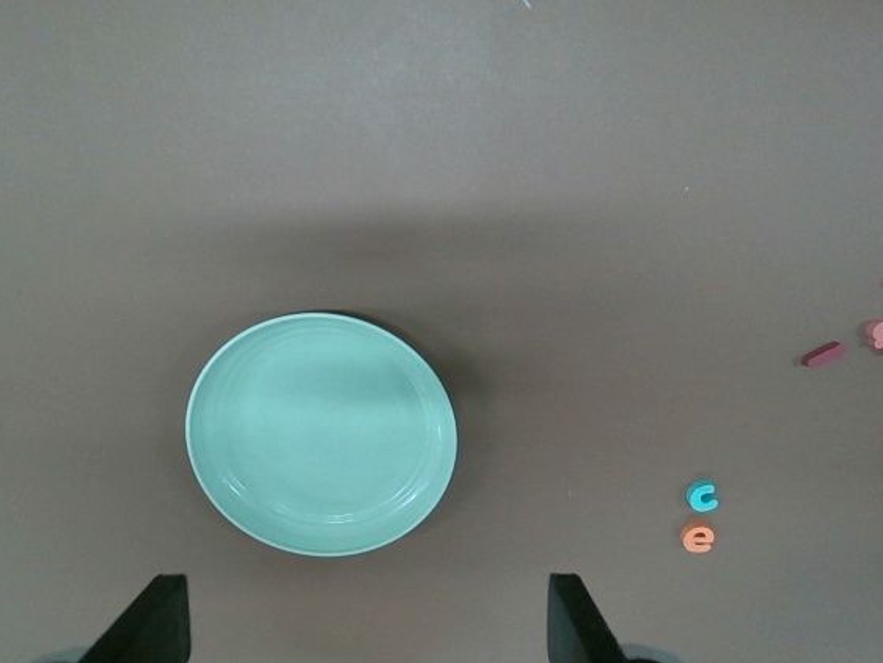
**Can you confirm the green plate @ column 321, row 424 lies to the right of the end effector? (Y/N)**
N

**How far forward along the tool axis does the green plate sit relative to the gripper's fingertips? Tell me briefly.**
11.8 inches forward.

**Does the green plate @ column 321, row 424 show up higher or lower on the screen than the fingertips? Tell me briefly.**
The green plate @ column 321, row 424 is higher in the image.

